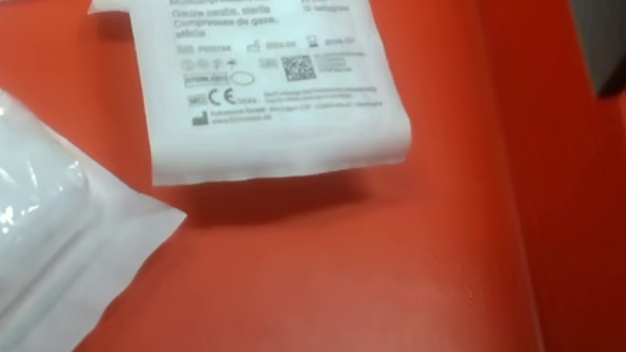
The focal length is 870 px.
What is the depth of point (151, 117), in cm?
22.3
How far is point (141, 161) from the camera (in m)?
0.251
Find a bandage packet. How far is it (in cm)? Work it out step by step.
Location: (263, 64)
Opposite edges: (141, 78), (386, 60)
Size in the image = sqrt((386 - 141)^2 + (78 - 60)^2) = 246 px
Physical size: about 7.0 cm
Depth = focal length * physical size / size in the image = 870 * 7.0 / 246 = 24.8 cm
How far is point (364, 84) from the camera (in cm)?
23.9
